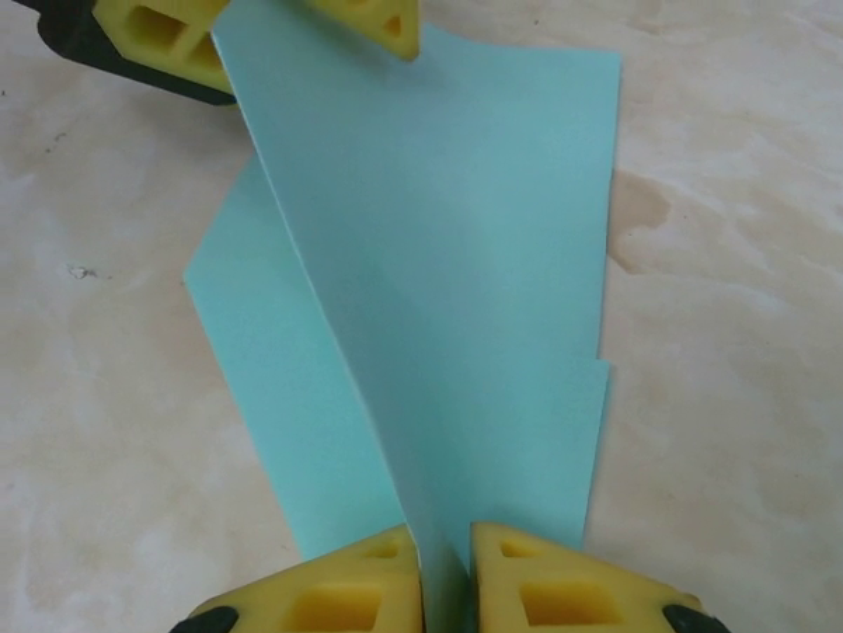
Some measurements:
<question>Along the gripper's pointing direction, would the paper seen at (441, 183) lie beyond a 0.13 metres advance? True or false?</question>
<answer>false</answer>
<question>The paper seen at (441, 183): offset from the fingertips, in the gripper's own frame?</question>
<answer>0.002 metres left / 0.049 metres up / 0.071 metres forward</answer>
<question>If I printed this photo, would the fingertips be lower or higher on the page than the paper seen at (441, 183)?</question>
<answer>lower</answer>
